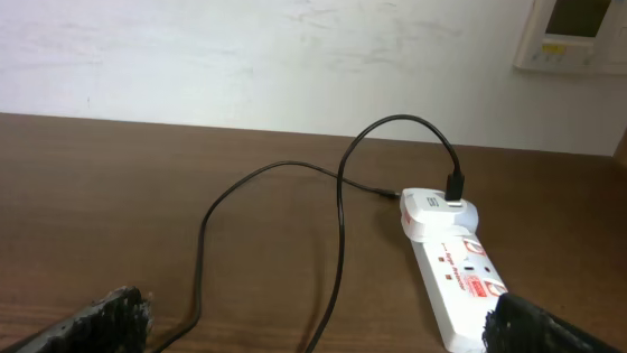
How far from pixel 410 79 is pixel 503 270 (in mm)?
336

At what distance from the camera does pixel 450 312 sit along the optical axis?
0.926ft

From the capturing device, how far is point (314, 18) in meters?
0.537

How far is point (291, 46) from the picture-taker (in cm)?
55.7

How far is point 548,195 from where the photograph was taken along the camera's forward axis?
1.657 feet

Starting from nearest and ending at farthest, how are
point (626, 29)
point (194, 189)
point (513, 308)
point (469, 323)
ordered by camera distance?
point (513, 308), point (469, 323), point (194, 189), point (626, 29)

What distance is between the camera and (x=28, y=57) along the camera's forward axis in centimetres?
56.4

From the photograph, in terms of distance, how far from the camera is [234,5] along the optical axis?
0.528m

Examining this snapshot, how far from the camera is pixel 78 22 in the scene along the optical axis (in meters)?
0.539

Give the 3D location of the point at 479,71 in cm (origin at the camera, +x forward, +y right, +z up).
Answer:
(57.5, 26.7, 16.9)

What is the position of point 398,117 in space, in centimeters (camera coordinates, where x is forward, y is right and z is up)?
(57.2, 13.4, 9.4)

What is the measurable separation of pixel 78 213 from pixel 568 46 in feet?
2.319

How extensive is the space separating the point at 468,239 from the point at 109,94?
57.4 cm

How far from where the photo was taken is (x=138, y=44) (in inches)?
21.83

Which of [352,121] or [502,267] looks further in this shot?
[352,121]

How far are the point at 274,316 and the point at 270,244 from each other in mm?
89

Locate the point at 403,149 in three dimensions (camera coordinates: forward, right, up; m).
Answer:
(0.599, 0.150, 0.045)

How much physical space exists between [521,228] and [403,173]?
168 millimetres

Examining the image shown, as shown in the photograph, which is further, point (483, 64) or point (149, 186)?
point (483, 64)

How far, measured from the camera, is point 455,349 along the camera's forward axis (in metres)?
0.274

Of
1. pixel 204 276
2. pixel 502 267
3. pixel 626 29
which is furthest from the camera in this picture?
pixel 626 29

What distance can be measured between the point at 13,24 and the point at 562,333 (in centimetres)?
72.5

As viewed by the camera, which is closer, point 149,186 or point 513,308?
point 513,308
